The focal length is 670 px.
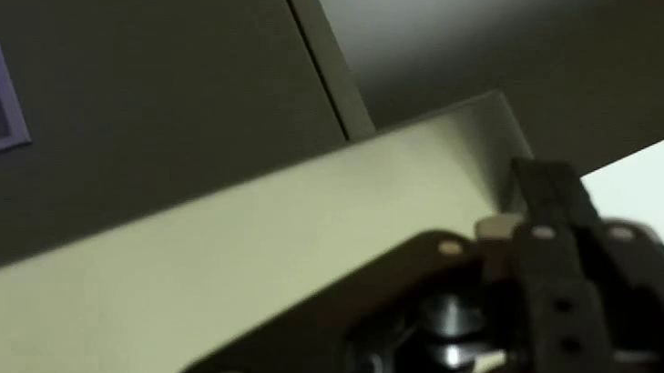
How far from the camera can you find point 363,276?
0.11m

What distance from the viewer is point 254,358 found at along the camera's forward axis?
9.4 centimetres

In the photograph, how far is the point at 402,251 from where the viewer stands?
0.12 metres

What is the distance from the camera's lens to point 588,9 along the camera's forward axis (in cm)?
79.3

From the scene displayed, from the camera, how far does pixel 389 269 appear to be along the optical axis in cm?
11.3

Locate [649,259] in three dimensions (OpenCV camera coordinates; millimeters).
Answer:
(56, 13, 114)

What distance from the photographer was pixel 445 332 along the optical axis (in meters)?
0.12

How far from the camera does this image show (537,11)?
81.4cm

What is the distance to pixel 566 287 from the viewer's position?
0.325 ft

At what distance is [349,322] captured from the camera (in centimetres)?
10.0
